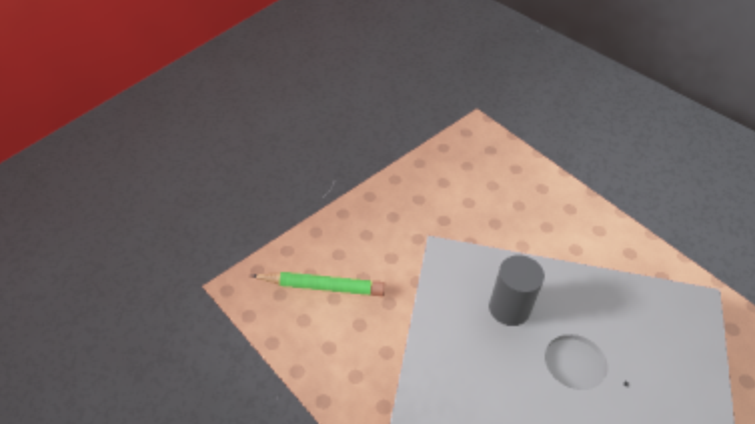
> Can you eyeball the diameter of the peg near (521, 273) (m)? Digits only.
0.030
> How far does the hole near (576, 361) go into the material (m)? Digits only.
0.006
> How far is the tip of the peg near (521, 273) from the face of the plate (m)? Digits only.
0.046
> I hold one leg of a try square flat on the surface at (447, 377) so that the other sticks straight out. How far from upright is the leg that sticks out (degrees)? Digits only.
0
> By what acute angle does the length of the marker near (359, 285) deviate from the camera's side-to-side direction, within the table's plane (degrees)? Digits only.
5
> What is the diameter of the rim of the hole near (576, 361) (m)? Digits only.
0.043
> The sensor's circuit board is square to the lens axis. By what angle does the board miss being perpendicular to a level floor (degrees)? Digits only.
51
